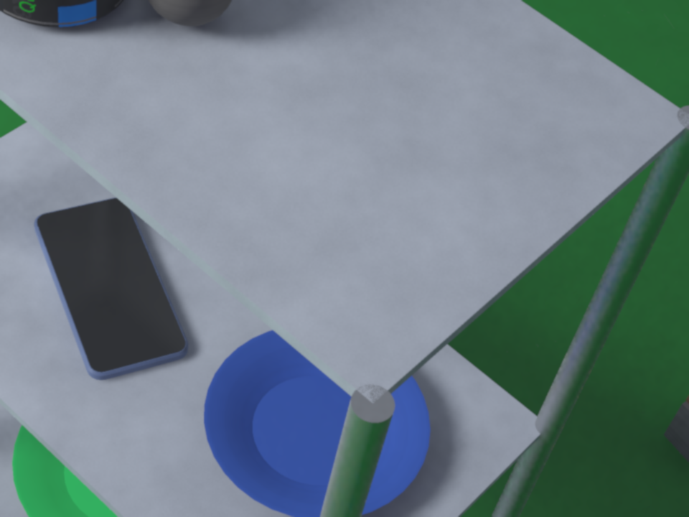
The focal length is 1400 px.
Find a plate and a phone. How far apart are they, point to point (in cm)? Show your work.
Plate: at (299, 429), depth ≈ 92.5 cm
Phone: at (110, 289), depth ≈ 96.9 cm
Gap across the image ≈ 16.1 cm
Depth gap = 96.9 - 92.5 = 4.4 cm
Distance = √(gap across the image² + depth gap²) = √(16.1² + 4.4²) = 16.7 cm
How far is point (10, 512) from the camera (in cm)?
119.3
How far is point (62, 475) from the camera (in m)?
1.216
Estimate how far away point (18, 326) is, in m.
0.949
